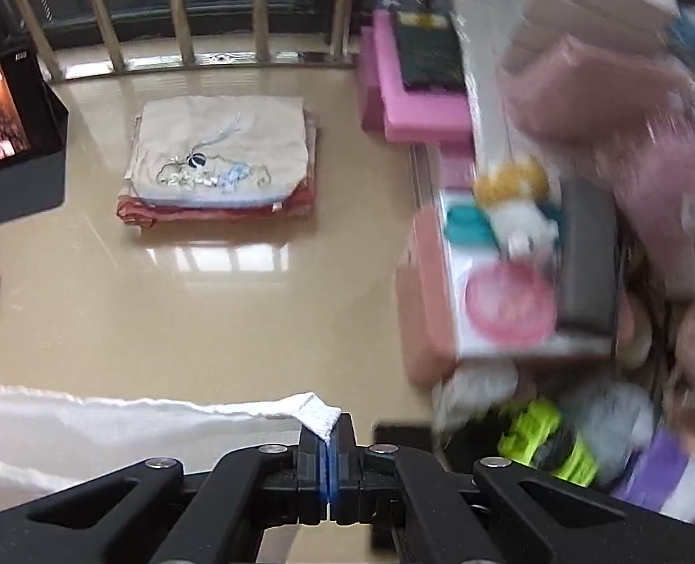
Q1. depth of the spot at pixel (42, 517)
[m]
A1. 0.064 m

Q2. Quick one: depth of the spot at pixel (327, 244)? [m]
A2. 0.725 m

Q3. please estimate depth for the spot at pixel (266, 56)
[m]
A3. 0.828 m

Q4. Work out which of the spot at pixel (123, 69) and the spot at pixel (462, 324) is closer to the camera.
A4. The spot at pixel (462, 324)

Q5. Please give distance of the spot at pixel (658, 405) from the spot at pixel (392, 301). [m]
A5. 0.413 m

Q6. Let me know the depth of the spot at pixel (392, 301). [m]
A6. 0.701 m

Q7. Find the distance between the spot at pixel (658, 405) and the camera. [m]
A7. 0.619 m

